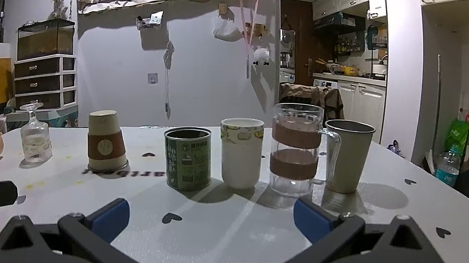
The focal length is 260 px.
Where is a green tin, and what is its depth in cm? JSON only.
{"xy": [186, 144], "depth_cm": 35.6}
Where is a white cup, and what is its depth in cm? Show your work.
Location: (241, 133)
Edge pixels: (221, 153), (261, 153)
Size in pixels = 261 − 221 = 40 px
Physical size ≈ 5.7 cm
Distance from the camera = focal length × physical size ÷ size in pixels = 260 × 5.7 ÷ 40 = 37.0 cm
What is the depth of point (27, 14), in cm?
113.0
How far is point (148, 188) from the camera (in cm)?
37.8
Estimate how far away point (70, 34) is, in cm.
116.4
